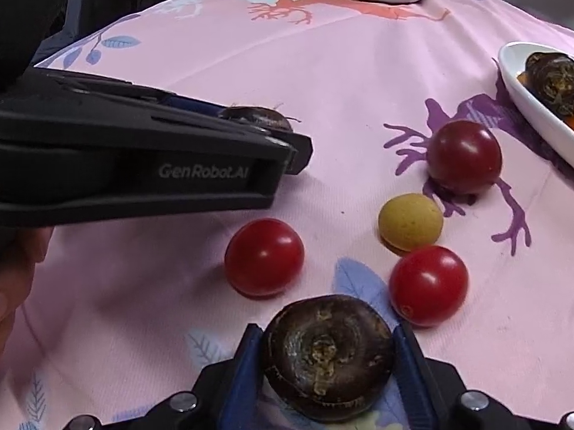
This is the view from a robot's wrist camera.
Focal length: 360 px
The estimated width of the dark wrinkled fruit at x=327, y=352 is 4.1 centimeters.
